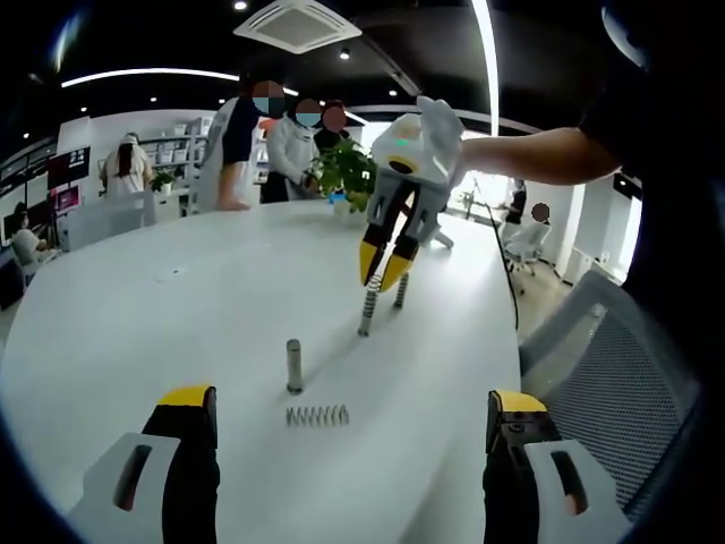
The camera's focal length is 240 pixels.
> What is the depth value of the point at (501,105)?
310.7cm
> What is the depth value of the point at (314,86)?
387.4cm
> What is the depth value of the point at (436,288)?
45.5cm
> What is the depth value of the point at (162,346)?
20.9cm
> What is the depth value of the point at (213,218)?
83.5cm
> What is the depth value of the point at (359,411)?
19.2cm
